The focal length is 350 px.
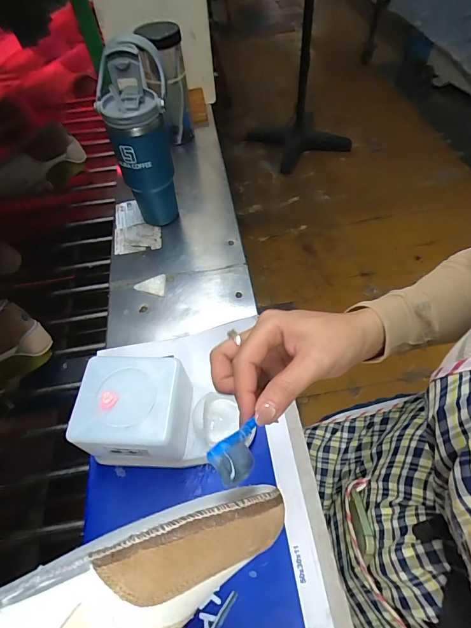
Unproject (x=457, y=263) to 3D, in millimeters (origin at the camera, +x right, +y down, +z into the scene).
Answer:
(228, -52, 364)

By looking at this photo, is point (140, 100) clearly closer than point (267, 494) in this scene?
No

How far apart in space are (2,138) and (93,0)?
44.9 cm

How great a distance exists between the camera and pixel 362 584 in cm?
35.3

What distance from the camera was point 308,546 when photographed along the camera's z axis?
0.368 m

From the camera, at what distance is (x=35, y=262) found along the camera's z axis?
70.8 centimetres

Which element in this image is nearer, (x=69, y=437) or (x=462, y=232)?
(x=69, y=437)

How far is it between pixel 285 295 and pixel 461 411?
131.3cm

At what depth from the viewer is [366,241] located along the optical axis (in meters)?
1.763

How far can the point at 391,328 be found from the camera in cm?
29.2

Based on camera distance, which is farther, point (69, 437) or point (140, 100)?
point (140, 100)

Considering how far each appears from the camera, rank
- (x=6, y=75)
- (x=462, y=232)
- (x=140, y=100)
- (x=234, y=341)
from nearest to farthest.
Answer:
(x=234, y=341), (x=140, y=100), (x=6, y=75), (x=462, y=232)

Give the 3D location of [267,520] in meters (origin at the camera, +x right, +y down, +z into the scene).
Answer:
(0.017, 0.109, 0.187)

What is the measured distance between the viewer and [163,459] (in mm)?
405

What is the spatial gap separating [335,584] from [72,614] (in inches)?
11.09

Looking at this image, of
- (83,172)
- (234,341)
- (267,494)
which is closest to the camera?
(267,494)

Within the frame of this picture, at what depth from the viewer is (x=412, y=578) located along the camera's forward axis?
308mm

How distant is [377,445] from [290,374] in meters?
0.226

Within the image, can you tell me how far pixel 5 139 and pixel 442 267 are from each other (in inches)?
44.73

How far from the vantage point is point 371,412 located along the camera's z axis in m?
0.471

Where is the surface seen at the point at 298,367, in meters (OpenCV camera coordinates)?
(0.043, 0.037, 0.244)

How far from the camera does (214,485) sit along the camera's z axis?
415 millimetres

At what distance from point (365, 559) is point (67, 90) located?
1324 mm
